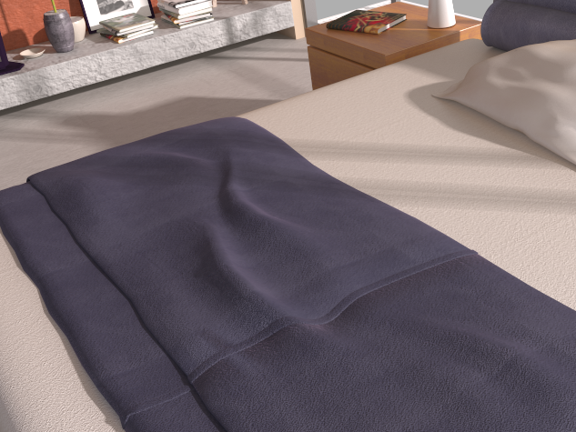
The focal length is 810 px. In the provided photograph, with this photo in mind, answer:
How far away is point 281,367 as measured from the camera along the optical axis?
1.59m

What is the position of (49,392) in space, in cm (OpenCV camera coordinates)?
(-48, 35, 168)

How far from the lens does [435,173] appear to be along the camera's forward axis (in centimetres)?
228

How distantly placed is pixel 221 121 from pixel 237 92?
2.02 m

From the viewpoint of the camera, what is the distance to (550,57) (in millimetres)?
2460

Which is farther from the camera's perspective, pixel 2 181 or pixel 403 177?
pixel 2 181

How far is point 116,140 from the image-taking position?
4.35m

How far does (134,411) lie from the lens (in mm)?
1550

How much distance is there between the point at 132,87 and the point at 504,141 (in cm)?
320

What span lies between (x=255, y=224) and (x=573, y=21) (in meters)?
1.49

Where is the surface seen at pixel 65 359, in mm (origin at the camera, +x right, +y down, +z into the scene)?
(-469, 304, 1767)

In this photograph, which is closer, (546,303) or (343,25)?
(546,303)

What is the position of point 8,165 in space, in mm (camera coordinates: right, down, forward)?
(-1434, -266, 4245)

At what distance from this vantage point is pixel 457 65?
3.04 meters

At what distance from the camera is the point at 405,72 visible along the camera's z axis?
10.0 feet

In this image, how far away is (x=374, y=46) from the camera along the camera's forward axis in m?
3.38

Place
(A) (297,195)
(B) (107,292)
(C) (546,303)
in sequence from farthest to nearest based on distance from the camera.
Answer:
(A) (297,195), (B) (107,292), (C) (546,303)

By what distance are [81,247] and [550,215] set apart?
121 cm

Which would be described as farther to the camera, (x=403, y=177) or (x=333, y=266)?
(x=403, y=177)

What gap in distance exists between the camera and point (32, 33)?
5228 millimetres

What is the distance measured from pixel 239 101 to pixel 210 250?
2.78 meters

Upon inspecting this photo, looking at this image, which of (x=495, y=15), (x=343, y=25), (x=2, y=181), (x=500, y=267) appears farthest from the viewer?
(x=2, y=181)

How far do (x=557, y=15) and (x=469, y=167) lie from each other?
0.92 meters
